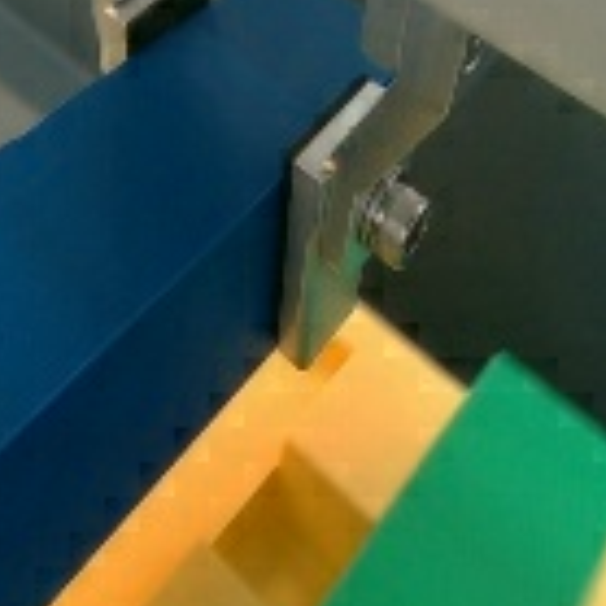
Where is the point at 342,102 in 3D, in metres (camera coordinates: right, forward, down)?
(0.007, 0.127, -0.027)

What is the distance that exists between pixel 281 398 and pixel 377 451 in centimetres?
3.1

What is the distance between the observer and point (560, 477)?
0.505 feet

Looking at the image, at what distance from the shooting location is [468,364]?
0.28 m

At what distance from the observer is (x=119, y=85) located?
12.3cm

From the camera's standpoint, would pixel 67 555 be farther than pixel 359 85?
No

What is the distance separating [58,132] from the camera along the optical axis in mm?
114

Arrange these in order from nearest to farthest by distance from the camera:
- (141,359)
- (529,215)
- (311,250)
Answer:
(141,359) < (311,250) < (529,215)

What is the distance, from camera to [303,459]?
18.0 centimetres

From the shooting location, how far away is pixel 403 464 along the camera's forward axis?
0.601 feet

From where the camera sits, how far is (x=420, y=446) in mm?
187

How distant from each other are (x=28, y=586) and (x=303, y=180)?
0.07 m

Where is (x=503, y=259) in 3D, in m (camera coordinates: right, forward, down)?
(0.072, 0.263, -0.011)

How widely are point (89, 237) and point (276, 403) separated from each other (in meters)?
0.10

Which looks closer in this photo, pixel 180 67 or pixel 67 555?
pixel 67 555

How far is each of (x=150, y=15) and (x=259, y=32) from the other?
0.02 m

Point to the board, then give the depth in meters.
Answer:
[311,555], 0.190 meters

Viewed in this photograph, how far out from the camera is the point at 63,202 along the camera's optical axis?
4.12 inches
